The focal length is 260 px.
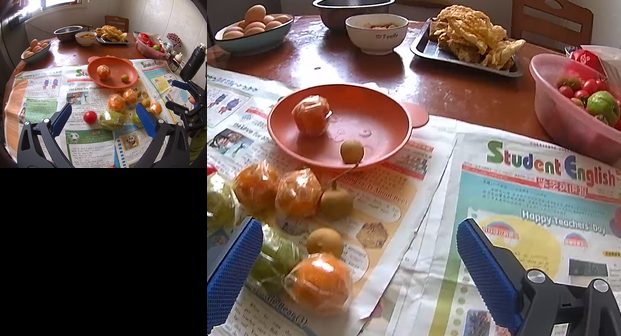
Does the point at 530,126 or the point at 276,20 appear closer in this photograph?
the point at 530,126

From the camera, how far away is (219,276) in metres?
0.063

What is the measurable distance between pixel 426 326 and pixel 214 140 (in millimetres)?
295

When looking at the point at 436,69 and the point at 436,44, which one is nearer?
the point at 436,69

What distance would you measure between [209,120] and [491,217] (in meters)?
0.364

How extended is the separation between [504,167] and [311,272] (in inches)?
8.35

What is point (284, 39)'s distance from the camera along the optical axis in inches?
19.04

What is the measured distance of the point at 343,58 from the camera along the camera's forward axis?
0.419 meters

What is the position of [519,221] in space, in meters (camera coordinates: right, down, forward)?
(0.099, 0.049, 0.225)

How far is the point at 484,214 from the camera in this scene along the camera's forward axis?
0.227 m

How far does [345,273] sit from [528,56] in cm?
59.4

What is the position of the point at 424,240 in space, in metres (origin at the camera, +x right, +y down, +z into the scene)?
(0.009, 0.057, 0.203)

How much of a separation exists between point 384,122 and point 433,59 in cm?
18.9

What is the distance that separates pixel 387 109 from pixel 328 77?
0.147 metres

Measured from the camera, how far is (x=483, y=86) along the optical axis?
0.393 meters

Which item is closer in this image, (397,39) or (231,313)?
(231,313)

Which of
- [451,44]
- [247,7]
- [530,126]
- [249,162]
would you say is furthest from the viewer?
[247,7]

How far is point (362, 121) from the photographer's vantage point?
29.1 cm

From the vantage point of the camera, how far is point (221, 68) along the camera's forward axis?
0.383 meters

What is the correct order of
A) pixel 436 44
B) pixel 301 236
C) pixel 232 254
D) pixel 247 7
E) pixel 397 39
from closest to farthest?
pixel 232 254
pixel 301 236
pixel 397 39
pixel 436 44
pixel 247 7

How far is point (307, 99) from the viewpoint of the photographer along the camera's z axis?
247mm

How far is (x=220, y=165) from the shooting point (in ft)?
0.729

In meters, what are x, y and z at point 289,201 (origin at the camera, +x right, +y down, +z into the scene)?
(-0.092, 0.027, 0.180)
